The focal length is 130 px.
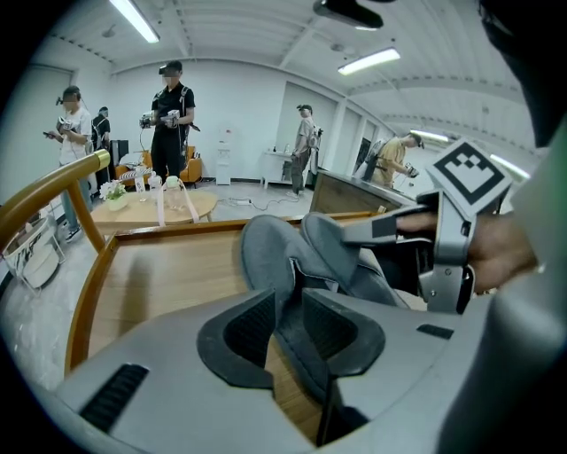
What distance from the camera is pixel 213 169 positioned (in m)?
2.582

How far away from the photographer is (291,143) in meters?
2.928

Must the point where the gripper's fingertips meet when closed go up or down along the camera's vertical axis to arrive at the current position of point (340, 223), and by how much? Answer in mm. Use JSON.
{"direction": "up", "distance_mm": 56}

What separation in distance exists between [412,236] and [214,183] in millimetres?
3049

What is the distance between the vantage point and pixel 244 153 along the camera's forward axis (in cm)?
264.0

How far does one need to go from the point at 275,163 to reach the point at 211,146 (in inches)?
55.00

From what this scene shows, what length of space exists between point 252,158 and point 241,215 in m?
1.796

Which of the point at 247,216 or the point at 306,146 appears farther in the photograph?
the point at 306,146

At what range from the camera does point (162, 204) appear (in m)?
0.519

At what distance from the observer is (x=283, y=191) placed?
109.02 inches

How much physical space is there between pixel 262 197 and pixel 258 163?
1.096m

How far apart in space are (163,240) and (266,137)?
3126mm

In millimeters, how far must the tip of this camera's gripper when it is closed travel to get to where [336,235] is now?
97

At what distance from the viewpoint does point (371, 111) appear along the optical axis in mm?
2751

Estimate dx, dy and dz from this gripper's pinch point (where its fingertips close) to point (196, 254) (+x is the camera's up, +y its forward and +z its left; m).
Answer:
(0.014, 0.052, 0.133)

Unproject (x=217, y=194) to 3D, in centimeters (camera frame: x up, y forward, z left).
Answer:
(51.3, 207.8, 117.1)

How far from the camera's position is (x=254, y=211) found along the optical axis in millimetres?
1770

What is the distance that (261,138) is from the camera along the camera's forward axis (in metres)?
2.586

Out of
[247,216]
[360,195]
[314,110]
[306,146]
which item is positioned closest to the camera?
[360,195]

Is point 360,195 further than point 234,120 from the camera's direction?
No

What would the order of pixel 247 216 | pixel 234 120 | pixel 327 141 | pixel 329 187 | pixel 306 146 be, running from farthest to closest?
pixel 327 141 → pixel 234 120 → pixel 306 146 → pixel 247 216 → pixel 329 187

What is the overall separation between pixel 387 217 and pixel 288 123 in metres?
3.440

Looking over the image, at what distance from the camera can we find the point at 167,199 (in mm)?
587

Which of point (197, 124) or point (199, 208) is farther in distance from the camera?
point (197, 124)

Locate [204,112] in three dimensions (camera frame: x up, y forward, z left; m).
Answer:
(2.213, 1.905, 1.623)

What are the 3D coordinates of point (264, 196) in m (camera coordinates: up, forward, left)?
(0.512, 2.338, 0.404)

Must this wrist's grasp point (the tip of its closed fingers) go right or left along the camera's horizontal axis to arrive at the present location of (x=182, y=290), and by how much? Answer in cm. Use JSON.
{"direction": "left", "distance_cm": 12.4}
